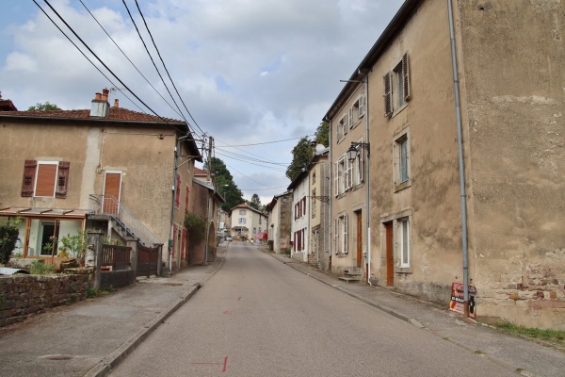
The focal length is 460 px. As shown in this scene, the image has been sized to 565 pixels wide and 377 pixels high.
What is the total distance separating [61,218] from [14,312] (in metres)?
14.1

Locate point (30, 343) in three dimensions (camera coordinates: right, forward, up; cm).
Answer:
(-357, 648, -220)

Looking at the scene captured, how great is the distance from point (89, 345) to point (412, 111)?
35.4ft

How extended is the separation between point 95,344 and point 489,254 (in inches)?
315

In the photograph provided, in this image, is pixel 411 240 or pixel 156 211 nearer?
pixel 411 240

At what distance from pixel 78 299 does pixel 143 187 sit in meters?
11.9

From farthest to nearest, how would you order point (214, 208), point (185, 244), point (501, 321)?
1. point (214, 208)
2. point (185, 244)
3. point (501, 321)

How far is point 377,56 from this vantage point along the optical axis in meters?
17.1

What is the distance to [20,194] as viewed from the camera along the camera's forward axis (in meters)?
22.0

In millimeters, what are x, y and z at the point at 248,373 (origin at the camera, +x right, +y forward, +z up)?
(-410, 5453, -2208)

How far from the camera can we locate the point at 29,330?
7.32 metres

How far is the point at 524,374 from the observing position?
19.2 ft

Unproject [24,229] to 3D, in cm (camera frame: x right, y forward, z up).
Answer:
(-1186, 2097, -188)

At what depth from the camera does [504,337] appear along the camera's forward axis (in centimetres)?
820

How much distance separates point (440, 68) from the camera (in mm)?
11984

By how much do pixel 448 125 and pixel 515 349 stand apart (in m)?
5.81

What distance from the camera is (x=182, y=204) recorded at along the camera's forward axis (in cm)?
2584

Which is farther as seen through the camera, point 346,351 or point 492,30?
point 492,30

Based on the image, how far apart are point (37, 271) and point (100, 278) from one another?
2.06 metres

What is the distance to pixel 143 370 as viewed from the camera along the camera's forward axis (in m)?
5.57

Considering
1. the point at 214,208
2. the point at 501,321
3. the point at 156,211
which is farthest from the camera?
the point at 214,208

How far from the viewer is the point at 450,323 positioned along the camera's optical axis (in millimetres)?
9281

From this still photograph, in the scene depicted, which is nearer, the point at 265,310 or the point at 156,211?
the point at 265,310
